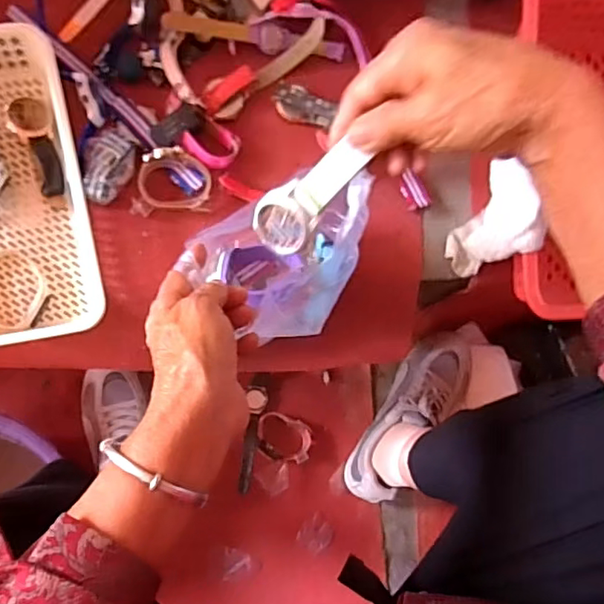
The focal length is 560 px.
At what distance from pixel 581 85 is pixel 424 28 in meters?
0.083

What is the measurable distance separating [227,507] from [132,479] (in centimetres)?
47.6

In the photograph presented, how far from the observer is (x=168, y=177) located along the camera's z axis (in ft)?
1.910

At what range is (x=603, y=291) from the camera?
31.6cm

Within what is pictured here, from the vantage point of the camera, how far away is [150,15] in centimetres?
59.5

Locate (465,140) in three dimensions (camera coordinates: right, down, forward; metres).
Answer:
(0.081, -0.076, 0.324)

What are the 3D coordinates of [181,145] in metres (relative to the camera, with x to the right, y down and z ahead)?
(-0.122, -0.140, 0.581)

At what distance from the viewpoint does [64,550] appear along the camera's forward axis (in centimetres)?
22.9

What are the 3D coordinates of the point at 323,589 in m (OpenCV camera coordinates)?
(0.028, 0.390, 0.685)

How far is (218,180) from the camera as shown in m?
0.581

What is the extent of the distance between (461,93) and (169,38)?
36.5 centimetres

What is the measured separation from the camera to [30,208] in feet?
1.808

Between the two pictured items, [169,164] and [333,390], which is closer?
[169,164]

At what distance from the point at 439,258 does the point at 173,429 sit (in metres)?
0.431

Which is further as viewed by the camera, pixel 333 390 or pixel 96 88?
pixel 333 390

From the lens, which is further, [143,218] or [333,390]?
[333,390]

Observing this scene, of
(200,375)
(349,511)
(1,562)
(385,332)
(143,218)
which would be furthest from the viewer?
(349,511)

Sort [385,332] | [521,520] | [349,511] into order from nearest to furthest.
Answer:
[521,520], [385,332], [349,511]

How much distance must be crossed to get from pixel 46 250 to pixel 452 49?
400 mm

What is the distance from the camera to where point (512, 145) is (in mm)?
336

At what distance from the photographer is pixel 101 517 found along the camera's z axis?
0.802ft

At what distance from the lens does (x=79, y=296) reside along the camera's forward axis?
21.50 inches
